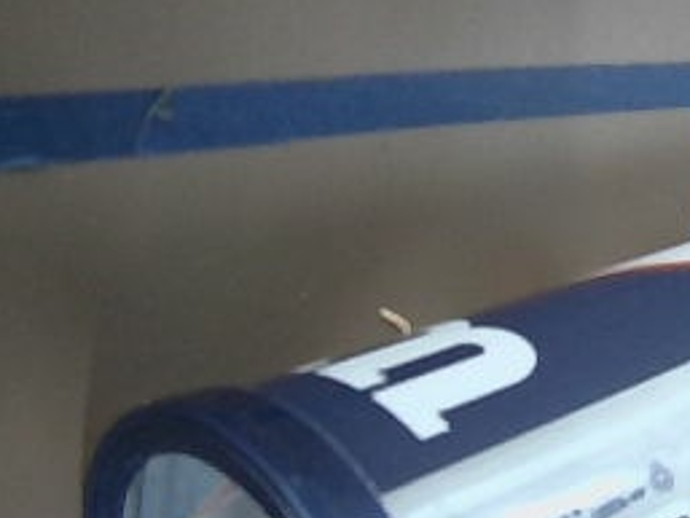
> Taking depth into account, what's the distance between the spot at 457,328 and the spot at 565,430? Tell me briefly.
Just about 2.7 cm.
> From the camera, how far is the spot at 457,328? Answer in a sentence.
The camera is 19.0 cm from the spot at 457,328.
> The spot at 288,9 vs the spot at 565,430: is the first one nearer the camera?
No.
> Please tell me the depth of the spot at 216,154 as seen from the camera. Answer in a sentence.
The spot at 216,154 sits about 19.9 cm away.
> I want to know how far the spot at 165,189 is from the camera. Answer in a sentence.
That's 19.6 cm.
